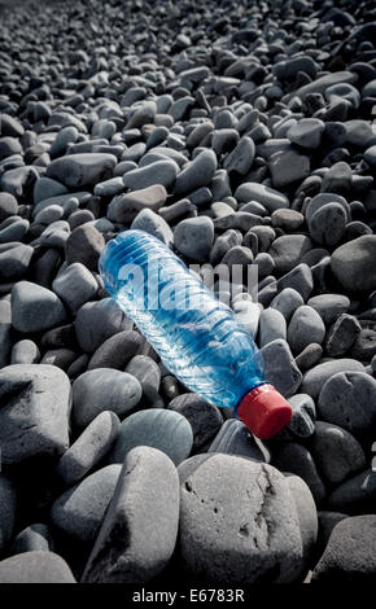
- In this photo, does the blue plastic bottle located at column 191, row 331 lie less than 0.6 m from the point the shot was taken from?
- yes
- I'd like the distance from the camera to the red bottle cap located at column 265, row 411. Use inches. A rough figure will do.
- around 11 in
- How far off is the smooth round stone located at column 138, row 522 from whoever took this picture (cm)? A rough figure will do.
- around 24 cm
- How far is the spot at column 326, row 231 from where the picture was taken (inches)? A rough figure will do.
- around 17 in
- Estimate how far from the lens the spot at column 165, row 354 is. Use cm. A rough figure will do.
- around 37 cm
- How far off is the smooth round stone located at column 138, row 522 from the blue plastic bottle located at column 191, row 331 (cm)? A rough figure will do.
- around 14 cm
